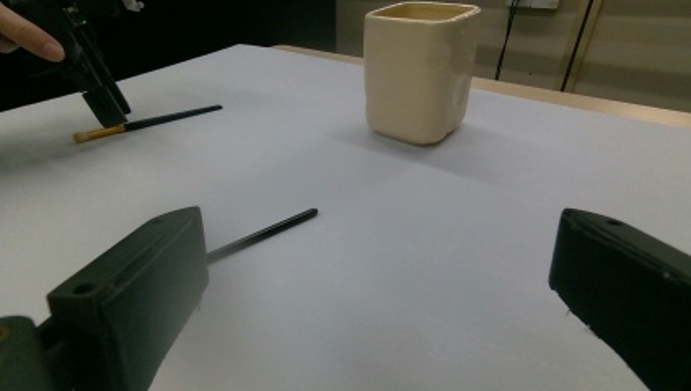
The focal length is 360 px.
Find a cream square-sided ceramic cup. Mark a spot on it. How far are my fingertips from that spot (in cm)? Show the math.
Where the fingertips would meet: at (372, 214), depth: about 11.2 cm
Cream square-sided ceramic cup: at (418, 69), depth: about 28.6 cm
Forward = object depth - fingertip depth = 28.6 - 11.2 = 17.4 cm
Right of the fingertips: about 5.1 cm
Down from the fingertips: about -10.8 cm
Total distance = sqrt(forward^2 + right^2 + down^2) = sqrt(17.4^2 + 5.1^2 + (-10.8)^2) = 21.1 cm
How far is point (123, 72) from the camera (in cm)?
80.3
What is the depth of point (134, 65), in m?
0.818
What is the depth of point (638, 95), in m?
1.204
